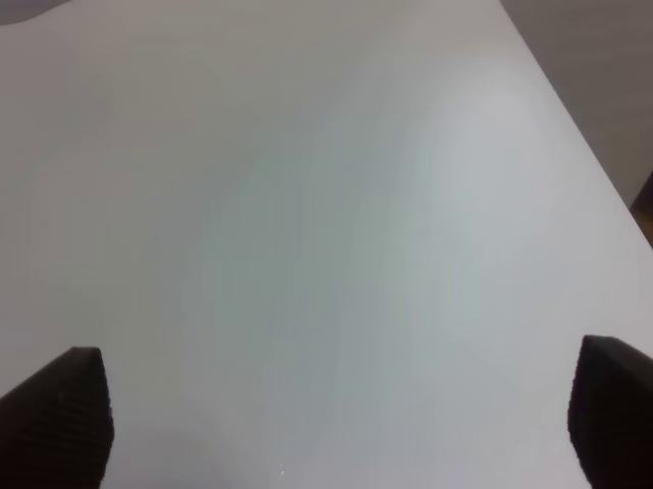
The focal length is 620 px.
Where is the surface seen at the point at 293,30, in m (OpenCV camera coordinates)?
(-0.034, -0.207, 0.601)

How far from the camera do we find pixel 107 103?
1.747ft

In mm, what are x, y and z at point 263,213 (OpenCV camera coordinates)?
(-49, -24, 468)

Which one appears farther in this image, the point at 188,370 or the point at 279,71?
the point at 279,71

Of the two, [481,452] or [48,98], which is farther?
[48,98]

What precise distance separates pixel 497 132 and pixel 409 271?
166 mm

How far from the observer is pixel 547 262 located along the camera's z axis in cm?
44.9

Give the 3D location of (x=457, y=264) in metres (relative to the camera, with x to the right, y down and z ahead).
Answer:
(0.092, 0.014, 0.446)

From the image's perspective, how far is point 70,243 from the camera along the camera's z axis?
448 millimetres

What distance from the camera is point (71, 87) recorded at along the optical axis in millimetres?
543

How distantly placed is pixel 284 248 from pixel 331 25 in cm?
26.9

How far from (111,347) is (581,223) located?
34.6 cm

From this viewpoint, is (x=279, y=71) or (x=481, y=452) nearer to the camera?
(x=481, y=452)

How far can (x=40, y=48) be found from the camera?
572 mm

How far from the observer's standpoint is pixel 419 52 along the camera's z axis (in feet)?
1.926

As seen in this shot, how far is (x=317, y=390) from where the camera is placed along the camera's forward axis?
386mm

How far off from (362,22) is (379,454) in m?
0.420

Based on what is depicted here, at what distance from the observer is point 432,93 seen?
554mm

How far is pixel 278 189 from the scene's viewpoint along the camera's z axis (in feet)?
1.582

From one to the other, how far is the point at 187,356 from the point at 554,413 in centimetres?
23.1

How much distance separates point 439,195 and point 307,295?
0.138 meters
